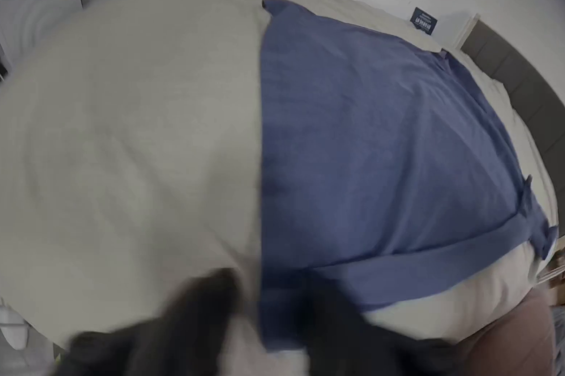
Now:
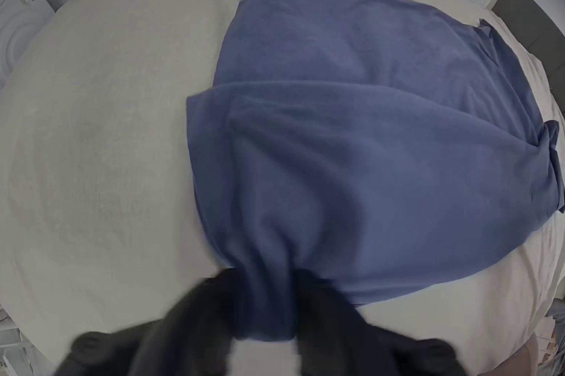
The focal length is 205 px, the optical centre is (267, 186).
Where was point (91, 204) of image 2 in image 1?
[156, 94]
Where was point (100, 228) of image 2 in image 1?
[162, 106]
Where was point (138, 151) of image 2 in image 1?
[208, 70]
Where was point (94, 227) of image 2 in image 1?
[155, 107]
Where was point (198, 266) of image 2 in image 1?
[251, 125]
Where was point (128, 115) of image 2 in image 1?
[198, 56]
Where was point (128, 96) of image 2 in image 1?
[197, 48]
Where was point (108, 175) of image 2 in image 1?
[179, 80]
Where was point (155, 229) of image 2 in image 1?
[219, 105]
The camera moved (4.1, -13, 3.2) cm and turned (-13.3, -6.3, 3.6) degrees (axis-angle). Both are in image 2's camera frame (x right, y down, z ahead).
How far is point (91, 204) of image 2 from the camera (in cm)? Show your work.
Same point in image 1: (156, 94)
Lens distortion: too large to triangulate
Depth ≈ 11.8 cm
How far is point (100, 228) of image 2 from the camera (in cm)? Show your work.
Same point in image 1: (162, 106)
Lens distortion: too large to triangulate
Depth ≈ 11.5 cm
